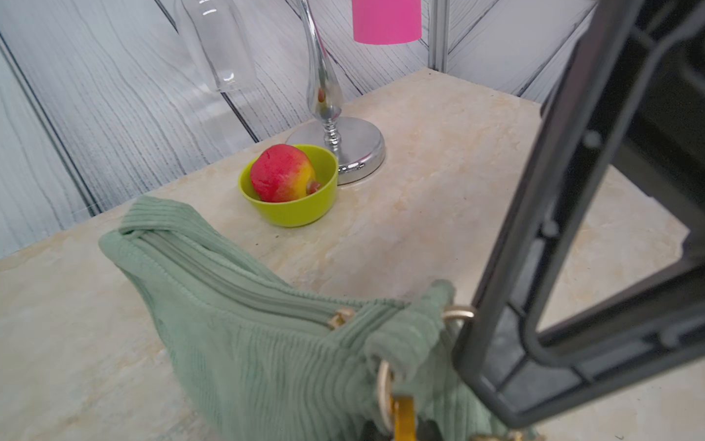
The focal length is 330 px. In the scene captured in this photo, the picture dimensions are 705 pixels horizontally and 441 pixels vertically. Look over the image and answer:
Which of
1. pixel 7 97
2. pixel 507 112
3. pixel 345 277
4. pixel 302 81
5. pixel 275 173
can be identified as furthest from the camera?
pixel 302 81

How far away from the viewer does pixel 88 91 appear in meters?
0.434

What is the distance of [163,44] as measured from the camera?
461 mm

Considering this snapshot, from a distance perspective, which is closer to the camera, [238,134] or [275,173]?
[275,173]

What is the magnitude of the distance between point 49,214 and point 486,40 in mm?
715

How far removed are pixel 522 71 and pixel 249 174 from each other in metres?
0.521

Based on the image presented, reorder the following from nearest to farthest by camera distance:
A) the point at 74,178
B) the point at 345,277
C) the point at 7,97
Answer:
the point at 345,277, the point at 7,97, the point at 74,178

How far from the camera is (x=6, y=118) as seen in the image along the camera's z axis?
0.401 meters

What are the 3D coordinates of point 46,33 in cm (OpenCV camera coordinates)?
(-31.9, -18.3, 40.2)

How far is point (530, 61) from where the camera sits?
0.576 m

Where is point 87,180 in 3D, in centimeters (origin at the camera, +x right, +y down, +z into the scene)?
(-32.5, -4.4, 45.3)

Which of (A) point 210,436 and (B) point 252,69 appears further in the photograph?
(B) point 252,69

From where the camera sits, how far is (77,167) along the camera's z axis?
44.4 centimetres

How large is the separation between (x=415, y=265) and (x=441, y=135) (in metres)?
0.244

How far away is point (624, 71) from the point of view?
0.157 feet

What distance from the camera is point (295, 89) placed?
583 mm

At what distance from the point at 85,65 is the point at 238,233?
255 mm

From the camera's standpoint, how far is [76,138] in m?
0.438

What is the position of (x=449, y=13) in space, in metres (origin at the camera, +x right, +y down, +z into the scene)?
(0.197, -0.384, 0.660)

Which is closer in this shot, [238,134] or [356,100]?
[238,134]

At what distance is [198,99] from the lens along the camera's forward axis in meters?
0.501

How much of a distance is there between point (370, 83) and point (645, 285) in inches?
26.41

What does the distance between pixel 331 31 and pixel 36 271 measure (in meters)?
0.503
